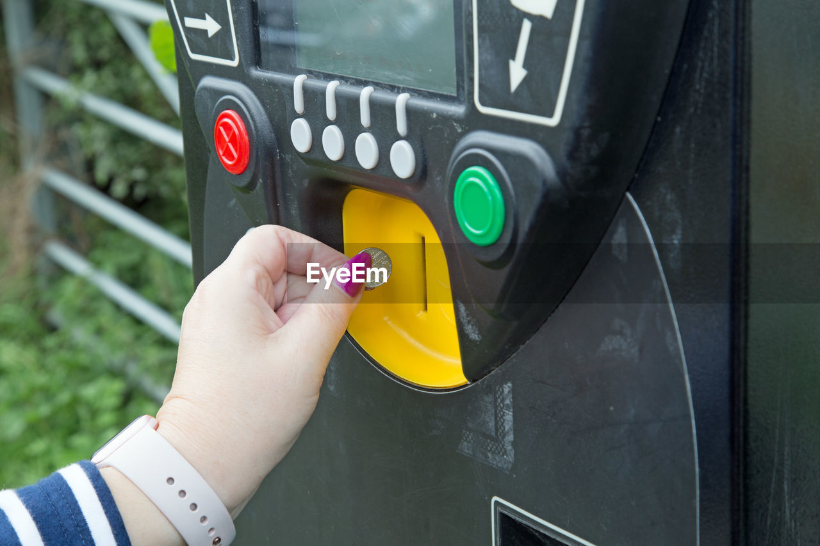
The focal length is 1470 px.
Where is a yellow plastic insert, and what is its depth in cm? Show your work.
Position in the image: (407, 292)
Edge pixels: (377, 192), (434, 388)
Size in pixels = sqrt((434 - 377)^2 + (388 - 192)^2) = 204 px
Physical size ≈ 11.5 cm
Distance from the camera = focal length * physical size / size in pixels = 1470 * 11.5 / 204 = 82.9 cm
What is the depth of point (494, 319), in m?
0.732
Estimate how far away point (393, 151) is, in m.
0.738
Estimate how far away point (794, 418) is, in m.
0.691
